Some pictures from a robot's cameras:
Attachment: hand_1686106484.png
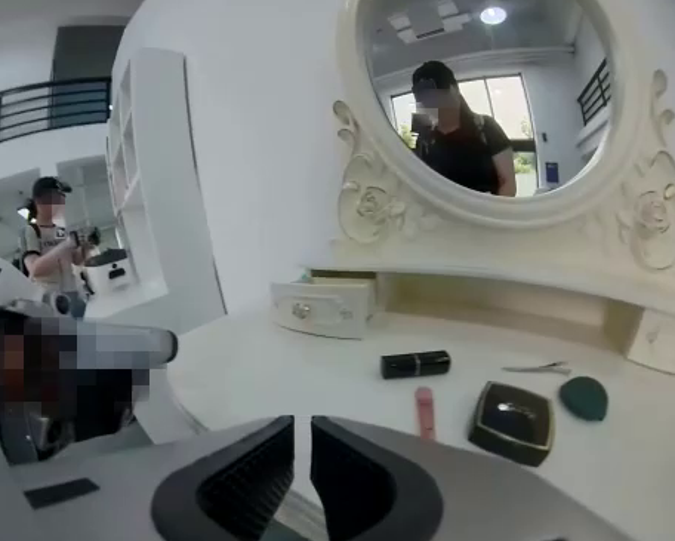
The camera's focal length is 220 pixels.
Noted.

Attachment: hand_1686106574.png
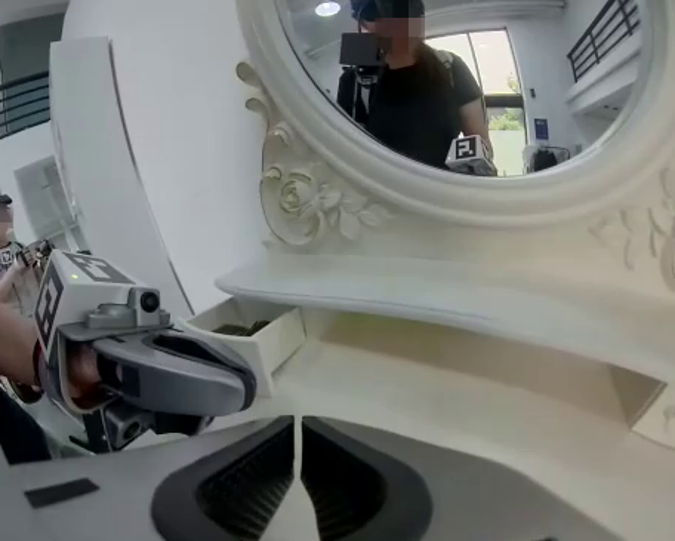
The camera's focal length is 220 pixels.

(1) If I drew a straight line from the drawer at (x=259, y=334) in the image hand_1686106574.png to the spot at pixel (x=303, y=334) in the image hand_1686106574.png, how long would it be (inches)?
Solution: 3.2 in
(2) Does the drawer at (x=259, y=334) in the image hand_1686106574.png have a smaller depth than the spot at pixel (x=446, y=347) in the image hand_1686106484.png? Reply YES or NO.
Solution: YES
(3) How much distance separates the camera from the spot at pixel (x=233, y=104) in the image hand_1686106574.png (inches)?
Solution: 14.1 in
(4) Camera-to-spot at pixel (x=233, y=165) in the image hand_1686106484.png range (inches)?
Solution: 28.1 in
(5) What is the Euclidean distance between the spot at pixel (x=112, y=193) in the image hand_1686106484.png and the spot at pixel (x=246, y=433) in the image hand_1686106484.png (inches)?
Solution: 70.1 in
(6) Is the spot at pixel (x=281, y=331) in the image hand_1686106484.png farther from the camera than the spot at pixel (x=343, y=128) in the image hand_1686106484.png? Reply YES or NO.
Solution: NO
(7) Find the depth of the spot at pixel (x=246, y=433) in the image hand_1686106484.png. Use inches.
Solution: 2.9 in
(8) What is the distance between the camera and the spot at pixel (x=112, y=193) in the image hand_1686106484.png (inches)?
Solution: 39.9 in
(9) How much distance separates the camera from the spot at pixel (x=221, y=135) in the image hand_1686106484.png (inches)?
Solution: 27.9 in
